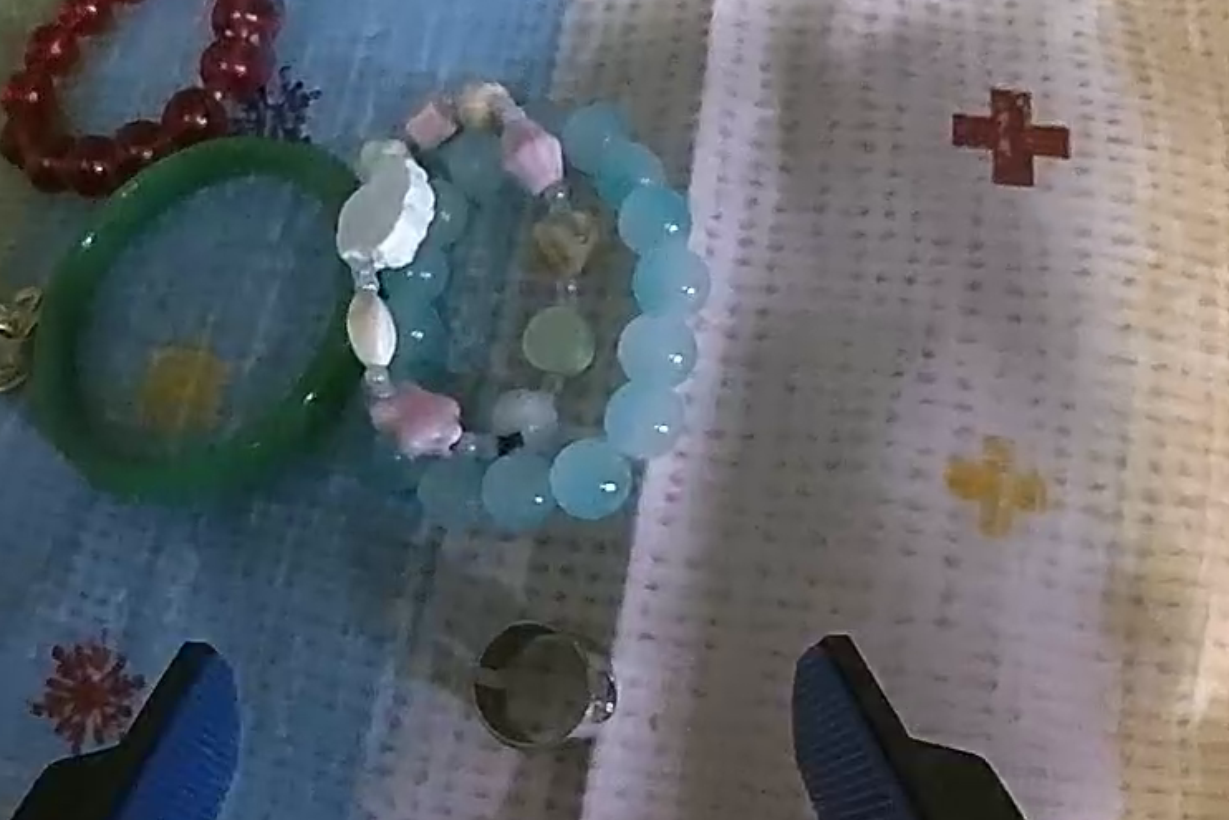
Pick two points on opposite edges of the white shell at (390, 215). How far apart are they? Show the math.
Real size ~ 1.9 cm
Opposite edges: (351, 264), (426, 173)
Size in the image = sqrt((426 - 351)**2 + (264 - 173)**2) = 118 px
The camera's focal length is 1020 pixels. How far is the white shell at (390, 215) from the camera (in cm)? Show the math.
Depth = focal length * real size / size in the image = 1020 * 1.9 / 118 = 16.4 cm
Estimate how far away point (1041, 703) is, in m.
0.126
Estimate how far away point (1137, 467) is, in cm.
13.4
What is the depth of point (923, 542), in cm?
13.7
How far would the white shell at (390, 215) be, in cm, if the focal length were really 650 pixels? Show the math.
Depth = focal length * real size / size in the image = 650 * 1.9 / 118 = 10.5 cm
